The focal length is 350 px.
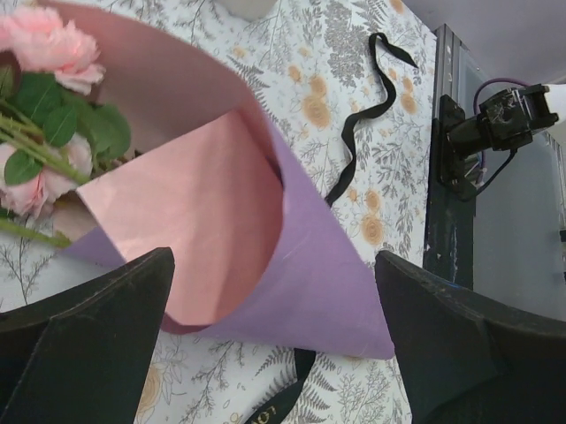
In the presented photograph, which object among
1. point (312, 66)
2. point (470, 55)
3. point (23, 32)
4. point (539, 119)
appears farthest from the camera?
point (470, 55)

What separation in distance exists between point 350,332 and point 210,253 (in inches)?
5.99

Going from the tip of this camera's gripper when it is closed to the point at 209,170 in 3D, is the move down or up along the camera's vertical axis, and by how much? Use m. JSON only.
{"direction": "up", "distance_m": 0.046}

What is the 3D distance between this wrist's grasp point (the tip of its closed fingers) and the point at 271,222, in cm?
8.2

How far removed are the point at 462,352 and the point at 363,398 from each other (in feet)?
1.167

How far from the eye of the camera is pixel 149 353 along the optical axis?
124 millimetres

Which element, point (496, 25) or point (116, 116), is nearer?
point (116, 116)

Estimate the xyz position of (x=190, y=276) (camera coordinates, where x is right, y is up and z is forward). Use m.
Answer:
(-0.049, -0.035, 0.200)

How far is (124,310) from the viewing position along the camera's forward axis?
0.103 m

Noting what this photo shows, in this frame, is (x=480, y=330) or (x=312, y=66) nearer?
(x=480, y=330)

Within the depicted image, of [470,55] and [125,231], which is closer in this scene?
[125,231]

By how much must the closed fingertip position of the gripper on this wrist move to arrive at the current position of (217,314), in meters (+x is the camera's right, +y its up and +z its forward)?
(-0.033, -0.041, 0.058)

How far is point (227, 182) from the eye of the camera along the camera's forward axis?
219mm

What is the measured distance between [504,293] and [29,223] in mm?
707

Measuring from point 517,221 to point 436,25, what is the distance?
1.464ft

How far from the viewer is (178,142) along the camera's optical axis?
201 millimetres

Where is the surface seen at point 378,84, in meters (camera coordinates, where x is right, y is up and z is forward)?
(0.161, 0.207, 0.545)

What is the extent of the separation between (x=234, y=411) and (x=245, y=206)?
0.198 m

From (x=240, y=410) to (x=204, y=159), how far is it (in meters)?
0.231

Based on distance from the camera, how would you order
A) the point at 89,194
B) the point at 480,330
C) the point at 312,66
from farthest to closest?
the point at 312,66, the point at 89,194, the point at 480,330

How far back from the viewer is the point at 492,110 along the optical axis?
1.738 ft

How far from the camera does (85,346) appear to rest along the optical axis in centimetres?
8.2

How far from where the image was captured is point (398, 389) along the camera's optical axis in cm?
41.8

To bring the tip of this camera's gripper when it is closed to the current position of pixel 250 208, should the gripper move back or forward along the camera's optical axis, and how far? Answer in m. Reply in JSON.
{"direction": "forward", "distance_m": 0.076}

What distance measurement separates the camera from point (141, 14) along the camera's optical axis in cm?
34.5

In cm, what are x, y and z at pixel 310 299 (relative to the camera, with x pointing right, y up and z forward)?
(2.4, -5.8, 23.9)

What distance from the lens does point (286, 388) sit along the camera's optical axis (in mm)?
322
